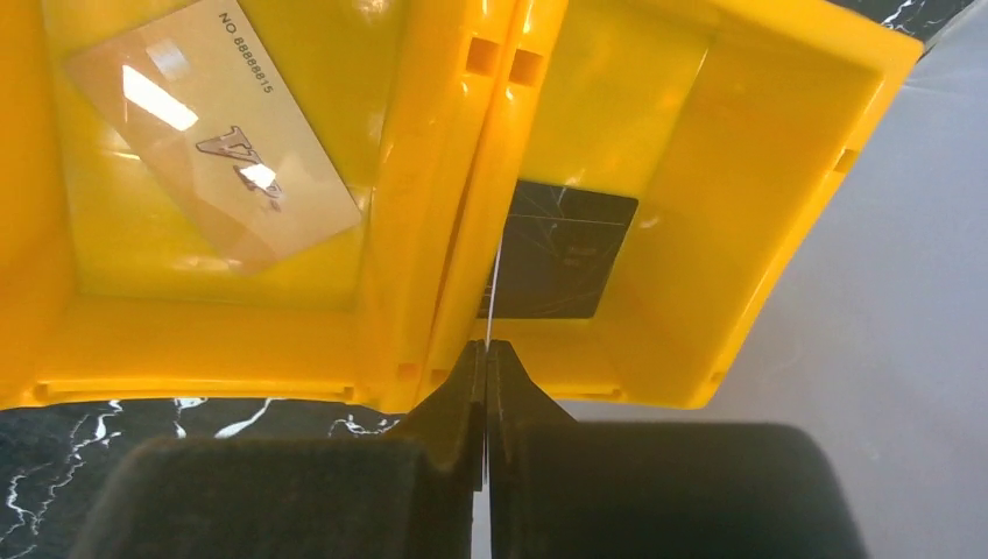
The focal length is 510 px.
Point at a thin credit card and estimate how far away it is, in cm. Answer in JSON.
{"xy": [180, 80], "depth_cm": 15.7}
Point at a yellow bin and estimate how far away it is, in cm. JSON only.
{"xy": [684, 117], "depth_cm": 21.6}
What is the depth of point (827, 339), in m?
0.228
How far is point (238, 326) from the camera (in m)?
0.195
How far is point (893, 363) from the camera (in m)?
0.207
